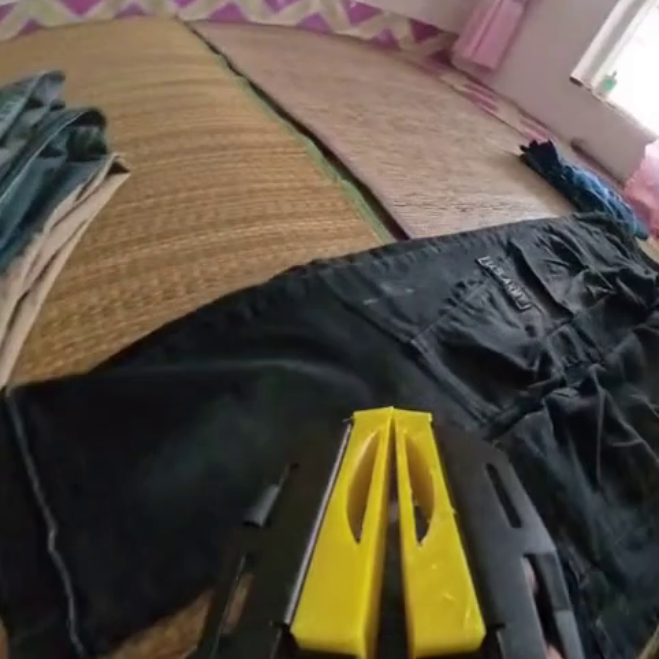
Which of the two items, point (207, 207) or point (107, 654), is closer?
point (107, 654)

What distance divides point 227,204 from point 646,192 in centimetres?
141.1

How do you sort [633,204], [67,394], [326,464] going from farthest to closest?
[633,204]
[67,394]
[326,464]

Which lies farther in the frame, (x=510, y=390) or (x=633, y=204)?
(x=633, y=204)

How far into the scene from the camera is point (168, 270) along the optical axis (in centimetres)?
31.6

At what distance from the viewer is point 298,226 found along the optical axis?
0.39m

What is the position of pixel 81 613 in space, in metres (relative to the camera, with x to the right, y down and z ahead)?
(-0.133, 0.129, 0.137)

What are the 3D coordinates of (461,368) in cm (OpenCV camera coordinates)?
(11.3, 3.1, 31.6)

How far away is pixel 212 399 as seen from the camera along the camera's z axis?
0.781 ft

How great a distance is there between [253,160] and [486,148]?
662 millimetres

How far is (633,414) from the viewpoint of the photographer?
336 millimetres

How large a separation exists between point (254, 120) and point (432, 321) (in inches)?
17.67

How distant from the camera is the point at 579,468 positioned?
0.26m

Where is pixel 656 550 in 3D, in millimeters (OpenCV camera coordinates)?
(303, 195, 228)

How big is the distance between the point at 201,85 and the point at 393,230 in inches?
20.85

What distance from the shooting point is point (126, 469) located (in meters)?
0.20

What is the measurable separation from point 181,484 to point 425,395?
183mm

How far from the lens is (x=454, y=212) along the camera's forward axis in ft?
1.75

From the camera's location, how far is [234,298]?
0.30 m

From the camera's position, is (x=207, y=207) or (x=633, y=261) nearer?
(x=207, y=207)

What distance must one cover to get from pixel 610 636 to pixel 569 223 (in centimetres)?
71.6

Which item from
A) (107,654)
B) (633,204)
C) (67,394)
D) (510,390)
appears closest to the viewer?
(107,654)

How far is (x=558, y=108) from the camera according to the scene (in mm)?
1553
